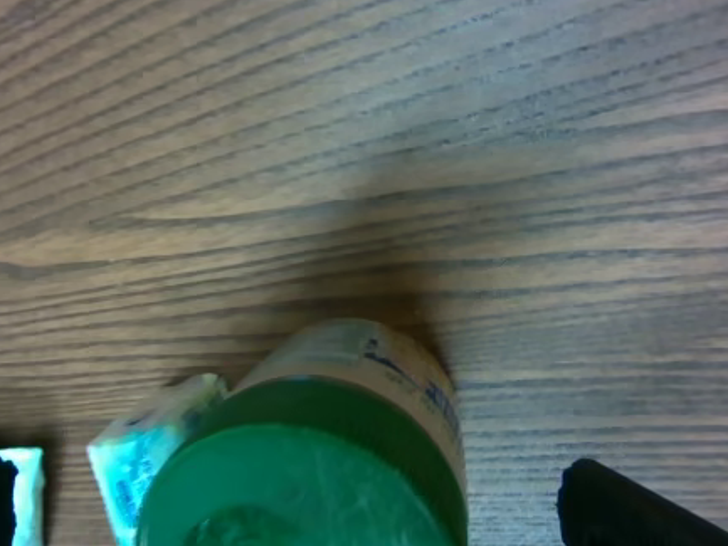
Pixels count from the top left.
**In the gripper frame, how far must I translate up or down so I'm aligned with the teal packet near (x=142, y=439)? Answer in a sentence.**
Shift 2.6 cm down.

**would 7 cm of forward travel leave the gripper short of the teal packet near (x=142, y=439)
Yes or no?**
No.

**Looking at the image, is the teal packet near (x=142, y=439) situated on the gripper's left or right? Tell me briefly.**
Easy: left.

